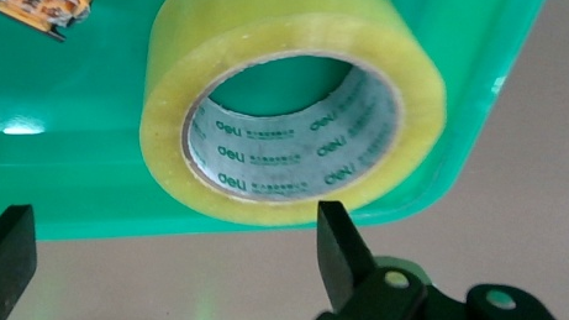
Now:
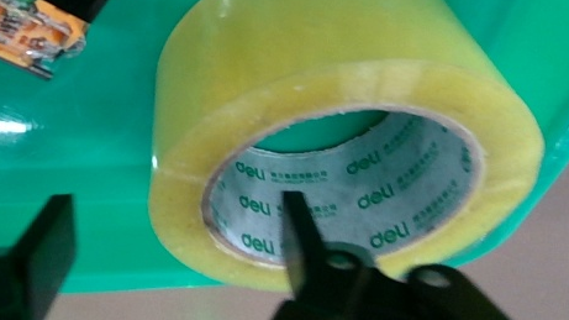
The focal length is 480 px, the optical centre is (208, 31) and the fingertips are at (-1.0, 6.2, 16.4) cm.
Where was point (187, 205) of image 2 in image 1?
[170, 140]
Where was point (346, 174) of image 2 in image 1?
[309, 131]
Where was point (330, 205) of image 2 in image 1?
[295, 155]
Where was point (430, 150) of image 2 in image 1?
[371, 103]
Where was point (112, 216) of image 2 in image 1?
[116, 174]
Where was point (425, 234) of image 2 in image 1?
[367, 169]
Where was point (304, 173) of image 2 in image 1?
[274, 132]
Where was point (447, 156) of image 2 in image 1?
[380, 104]
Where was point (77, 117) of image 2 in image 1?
[85, 85]
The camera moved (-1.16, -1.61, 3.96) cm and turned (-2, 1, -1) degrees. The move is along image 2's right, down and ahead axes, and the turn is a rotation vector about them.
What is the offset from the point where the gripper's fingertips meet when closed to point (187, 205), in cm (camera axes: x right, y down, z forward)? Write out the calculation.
Match in image 1: (170, 140)
Lens distortion: small
Corrected for the turn = (170, 140) rotated by (2, -1, 1) degrees = (160, 122)
Parallax in y = 122 - 205 = -83 px
Pixels from centre = 122 - 31 = 91 px
Depth = (focal length × move down - pixels from centre × move ahead) / parallax = (480 × (-1.61) - 91 × 3.96) / (-83) = (-772.8 - 360.36) / (-83) = -1133.16 / (-83) = 13.7 cm
Right of the camera = (x - centre x) × depth / focal length = (187 - 208) × 13.7 / 480 = -0.6 cm
Down from the camera = (y - centre y) × depth / focal length = (205 - 31) × 13.7 / 480 = 5.0 cm
Offset = (right, down, depth) - fingertips = (-0.6, 5.0, 13.7) - (-1.0, 6.2, 16.4) = (0.4, -1.2, -2.7) cm
Would closing now pinch that exact spot? maybe
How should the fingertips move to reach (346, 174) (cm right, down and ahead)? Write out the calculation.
Match in image 1: (309, 131)
Lens distortion: small
Corrected for the turn = (309, 131) rotated by (2, -1, 1) degrees = (298, 115)
Parallax in y = 115 - 174 = -59 px
Pixels from centre = 115 - 31 = 84 px
Depth = (focal length × move down - pixels from centre × move ahead) / parallax = (480 × (-1.61) - 84 × 3.96) / (-59) = (-772.8 - 332.64) / (-59) = -1105.44 / (-59) = 18.7 cm
Right of the camera = (x - centre x) × depth / focal length = (346 - 208) × 18.7 / 480 = 5.4 cm
Down from the camera = (y - centre y) × depth / focal length = (174 - 31) × 18.7 / 480 = 5.6 cm
Offset = (right, down, depth) - fingertips = (5.4, 5.6, 18.7) - (-1.0, 6.2, 16.4) = (6.4, -0.6, 2.3) cm
Would closing now pinch that exact spot? no
